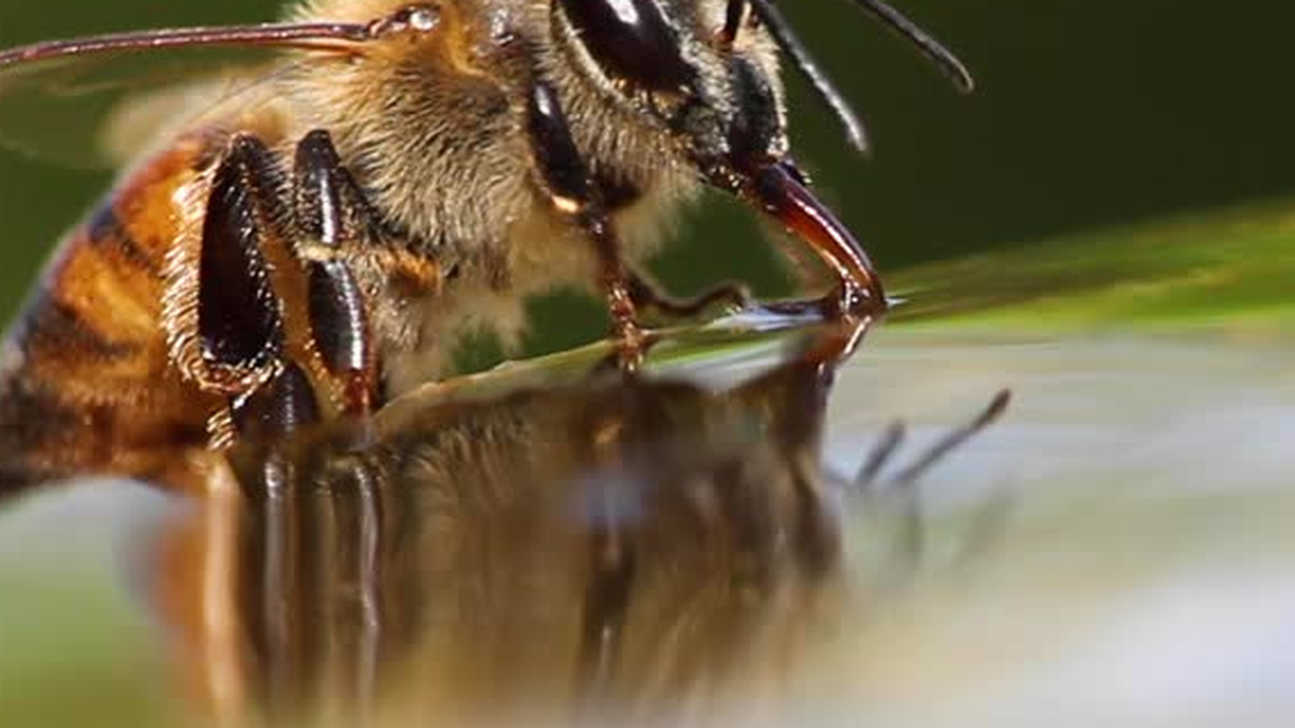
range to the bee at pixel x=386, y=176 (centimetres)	6.0
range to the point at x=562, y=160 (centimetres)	6.0
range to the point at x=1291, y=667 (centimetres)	2.9
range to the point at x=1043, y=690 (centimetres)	2.9
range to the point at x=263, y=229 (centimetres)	5.8
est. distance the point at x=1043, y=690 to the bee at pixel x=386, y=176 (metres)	0.032
